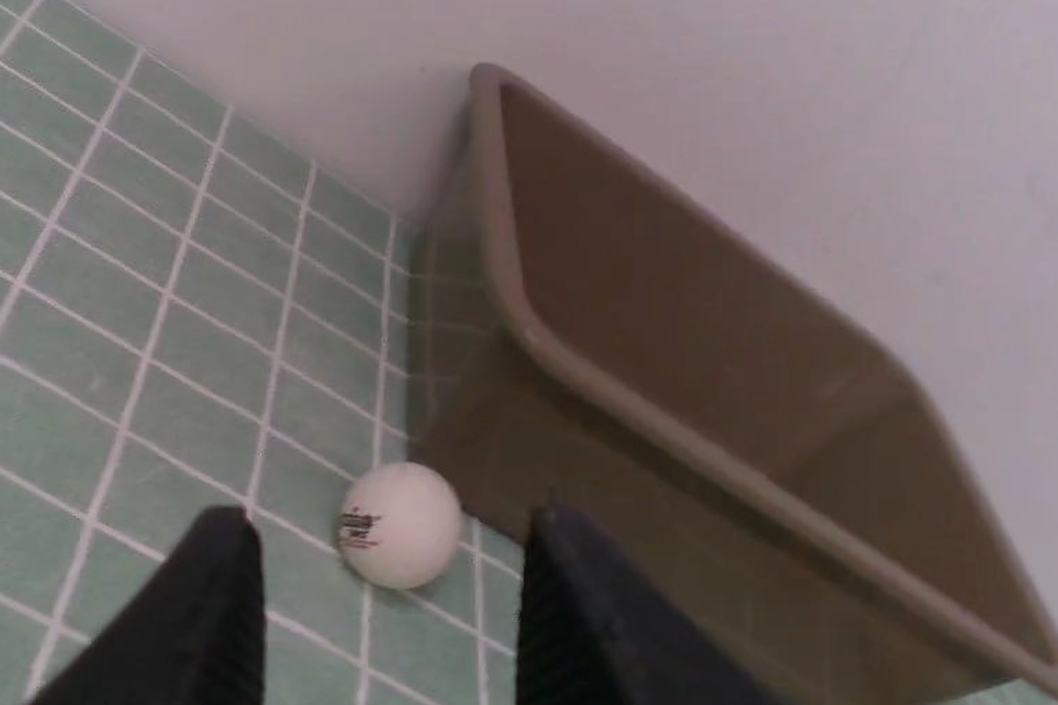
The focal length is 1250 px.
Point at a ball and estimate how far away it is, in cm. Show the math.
Location: (401, 505)
Opposite edges: (399, 463), (399, 588)
Span in pixels = 588 - 463 = 125 px
True span ~ 4.0 cm
Distance from the camera = focal length * true span / span in pixels = 1250 * 4.0 / 125 = 40.0 cm
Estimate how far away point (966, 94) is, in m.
0.592
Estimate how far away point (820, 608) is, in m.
0.480
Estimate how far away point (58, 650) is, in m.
0.311
